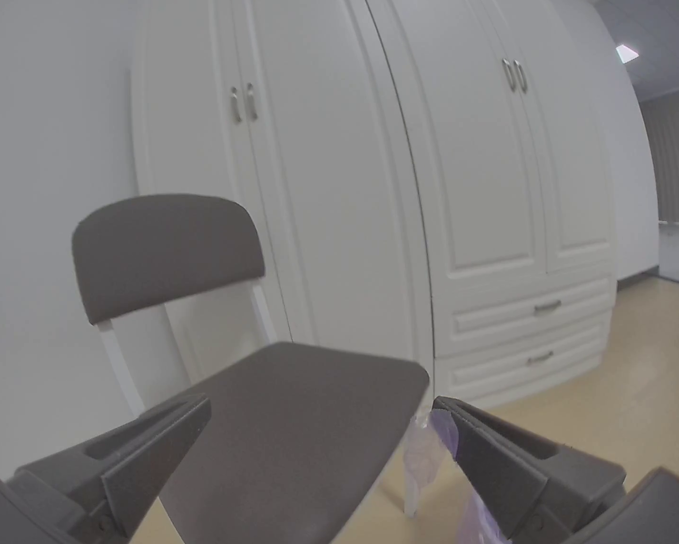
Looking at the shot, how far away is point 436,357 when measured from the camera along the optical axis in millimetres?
684

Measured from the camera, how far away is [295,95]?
1.832 ft

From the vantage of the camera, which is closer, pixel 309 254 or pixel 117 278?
pixel 117 278

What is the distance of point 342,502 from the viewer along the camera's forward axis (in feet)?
0.564

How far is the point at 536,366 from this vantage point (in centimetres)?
69.4

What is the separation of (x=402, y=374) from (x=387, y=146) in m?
0.526

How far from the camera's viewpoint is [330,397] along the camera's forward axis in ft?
1.076

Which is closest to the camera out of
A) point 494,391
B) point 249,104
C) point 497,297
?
point 249,104

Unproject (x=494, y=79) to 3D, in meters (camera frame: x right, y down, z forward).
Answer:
(0.459, -0.554, 0.541)

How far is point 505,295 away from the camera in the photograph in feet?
2.125

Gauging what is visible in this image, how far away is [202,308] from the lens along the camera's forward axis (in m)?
0.660

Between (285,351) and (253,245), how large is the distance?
0.252 metres

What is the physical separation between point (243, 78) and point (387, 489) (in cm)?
118.1

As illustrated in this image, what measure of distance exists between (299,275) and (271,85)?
522 mm

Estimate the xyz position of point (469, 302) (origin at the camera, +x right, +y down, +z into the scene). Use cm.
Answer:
(36.6, 8.4, 65.3)

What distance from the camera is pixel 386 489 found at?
1.694 feet

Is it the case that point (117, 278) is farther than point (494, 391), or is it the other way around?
point (494, 391)

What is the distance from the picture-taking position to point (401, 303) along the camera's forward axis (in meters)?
0.656

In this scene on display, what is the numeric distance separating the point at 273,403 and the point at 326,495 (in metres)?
0.173

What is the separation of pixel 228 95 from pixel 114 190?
1.927ft

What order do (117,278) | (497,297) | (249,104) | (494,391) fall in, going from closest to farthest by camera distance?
1. (117,278)
2. (249,104)
3. (497,297)
4. (494,391)

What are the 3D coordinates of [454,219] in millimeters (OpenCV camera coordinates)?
(303, -137, 618)

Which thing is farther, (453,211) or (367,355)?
(453,211)
